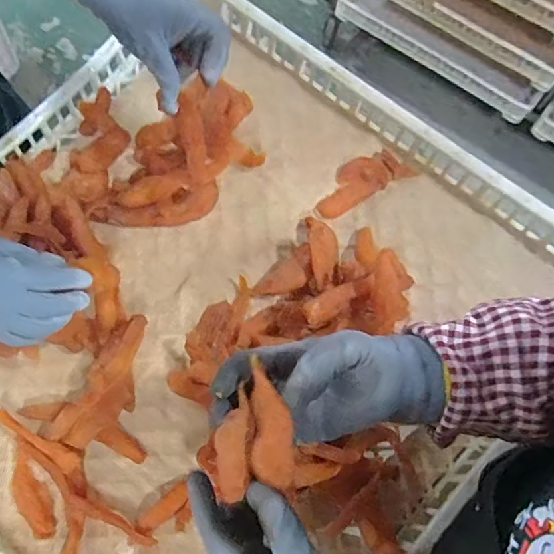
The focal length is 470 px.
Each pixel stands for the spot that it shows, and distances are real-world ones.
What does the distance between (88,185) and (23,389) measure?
0.869 feet

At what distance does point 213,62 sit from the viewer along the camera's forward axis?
53.2cm

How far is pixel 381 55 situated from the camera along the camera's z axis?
1.635 metres

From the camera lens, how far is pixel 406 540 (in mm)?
455

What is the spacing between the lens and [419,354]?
36.6 cm

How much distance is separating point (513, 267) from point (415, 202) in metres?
0.133

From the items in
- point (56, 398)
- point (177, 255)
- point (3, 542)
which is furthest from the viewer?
point (177, 255)

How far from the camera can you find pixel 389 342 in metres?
0.365

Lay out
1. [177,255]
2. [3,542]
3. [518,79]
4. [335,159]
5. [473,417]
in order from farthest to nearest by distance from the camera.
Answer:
1. [518,79]
2. [335,159]
3. [177,255]
4. [3,542]
5. [473,417]

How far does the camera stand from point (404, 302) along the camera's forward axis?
555 millimetres

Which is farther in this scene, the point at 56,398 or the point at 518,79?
the point at 518,79

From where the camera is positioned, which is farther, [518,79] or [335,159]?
[518,79]

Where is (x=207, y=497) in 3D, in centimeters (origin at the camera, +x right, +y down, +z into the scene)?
(-5.0, 16.1, 31.8)

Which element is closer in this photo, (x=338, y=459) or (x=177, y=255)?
(x=338, y=459)

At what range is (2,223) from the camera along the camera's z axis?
532 mm

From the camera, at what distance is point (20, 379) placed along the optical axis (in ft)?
1.569

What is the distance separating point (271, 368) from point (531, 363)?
17.7cm

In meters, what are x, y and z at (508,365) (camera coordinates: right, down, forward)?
(0.156, 0.065, 0.343)

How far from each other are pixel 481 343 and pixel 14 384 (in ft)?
1.470

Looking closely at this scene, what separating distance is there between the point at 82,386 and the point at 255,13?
50.8cm

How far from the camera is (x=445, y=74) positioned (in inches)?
57.68

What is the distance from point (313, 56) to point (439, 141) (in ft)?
0.612

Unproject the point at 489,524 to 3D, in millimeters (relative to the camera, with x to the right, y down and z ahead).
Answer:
(159, 188, 352)
